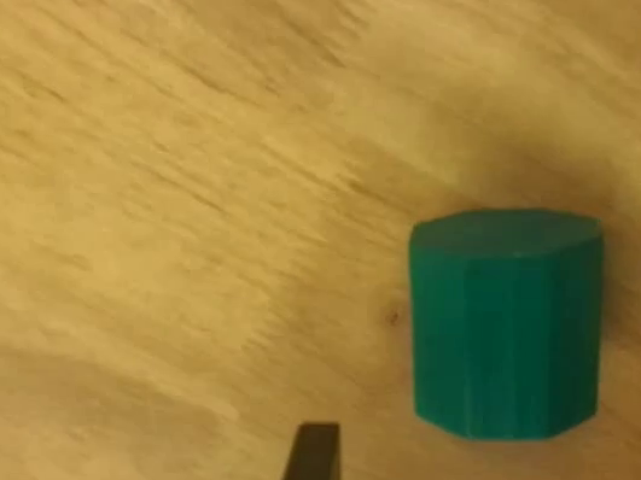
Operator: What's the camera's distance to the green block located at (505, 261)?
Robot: Approx. 0.160 metres.
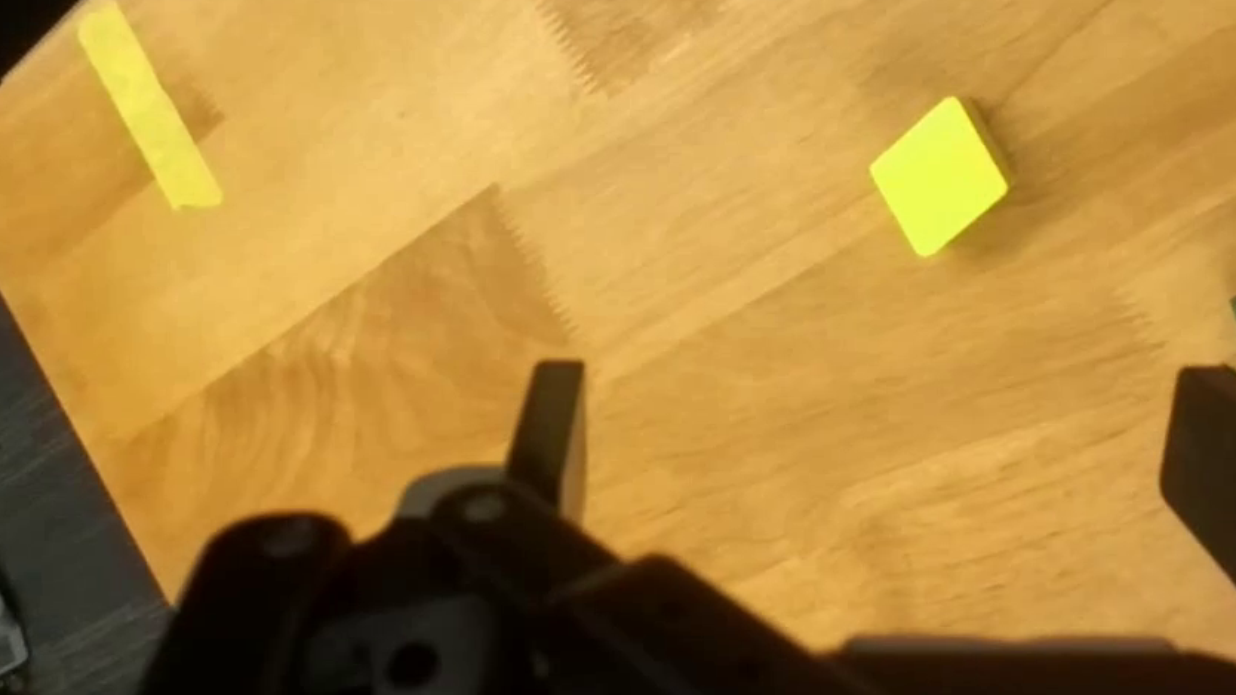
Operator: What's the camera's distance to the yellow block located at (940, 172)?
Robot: Approx. 0.280 metres.
